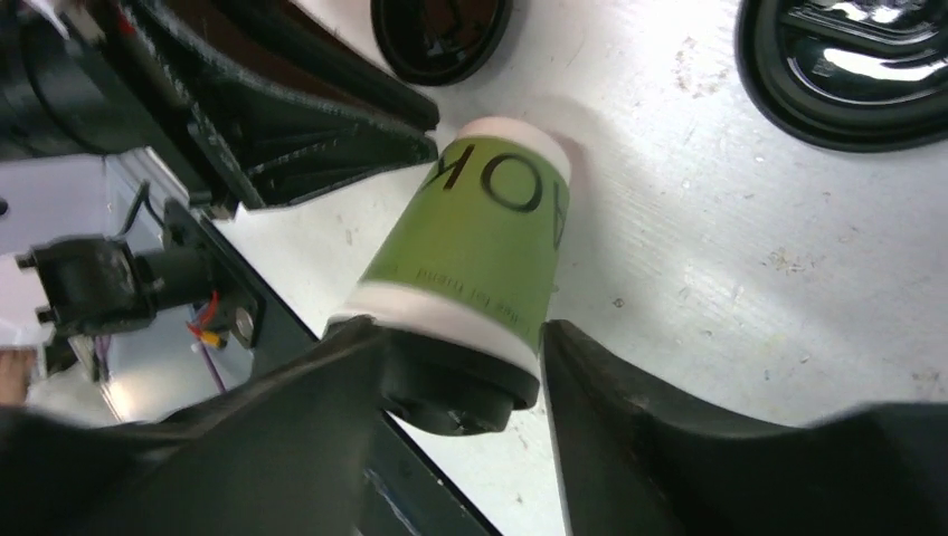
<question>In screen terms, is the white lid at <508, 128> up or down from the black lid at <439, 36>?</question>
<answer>down</answer>
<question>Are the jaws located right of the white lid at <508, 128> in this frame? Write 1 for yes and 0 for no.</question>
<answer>0</answer>
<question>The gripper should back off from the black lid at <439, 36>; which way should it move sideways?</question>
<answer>right</answer>
